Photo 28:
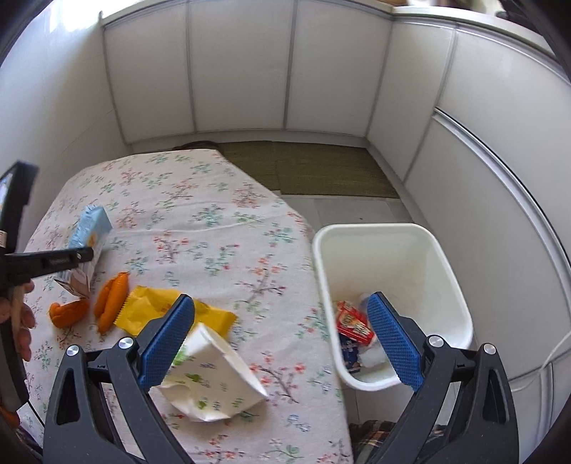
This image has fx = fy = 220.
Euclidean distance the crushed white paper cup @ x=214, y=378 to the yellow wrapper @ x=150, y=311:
0.11 m
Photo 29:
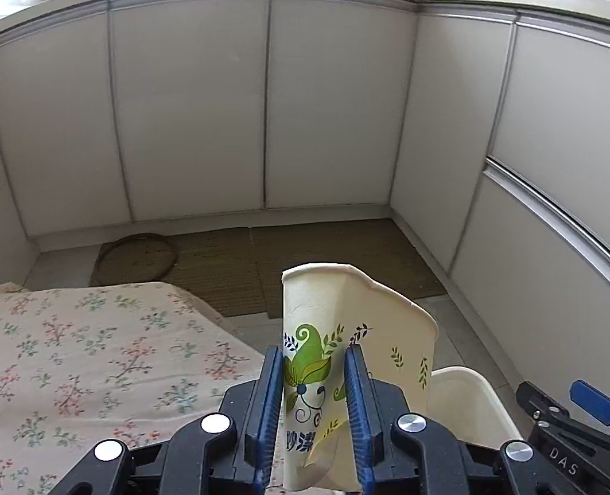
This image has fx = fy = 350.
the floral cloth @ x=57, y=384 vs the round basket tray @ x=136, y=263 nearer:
The floral cloth
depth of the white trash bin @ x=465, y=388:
0.39 m
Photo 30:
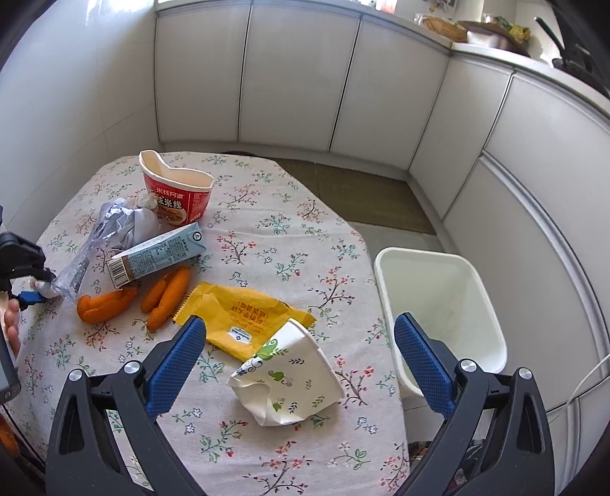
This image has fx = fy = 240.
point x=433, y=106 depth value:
0.75 m
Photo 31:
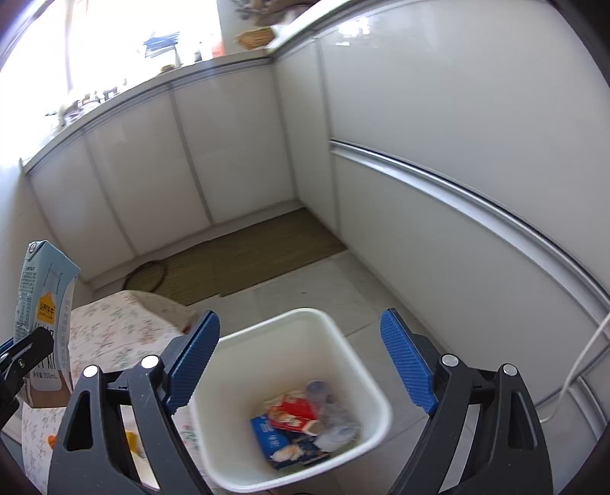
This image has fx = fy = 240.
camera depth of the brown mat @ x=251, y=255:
0.91 m
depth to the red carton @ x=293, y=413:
0.36 m
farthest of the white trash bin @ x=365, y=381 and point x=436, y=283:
Point x=436, y=283
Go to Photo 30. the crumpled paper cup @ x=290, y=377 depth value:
0.17 m
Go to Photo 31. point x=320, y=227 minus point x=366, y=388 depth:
0.76 m
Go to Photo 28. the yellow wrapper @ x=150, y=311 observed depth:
0.20 m
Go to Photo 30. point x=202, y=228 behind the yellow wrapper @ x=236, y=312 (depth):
0.08 m
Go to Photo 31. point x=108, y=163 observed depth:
0.64 m
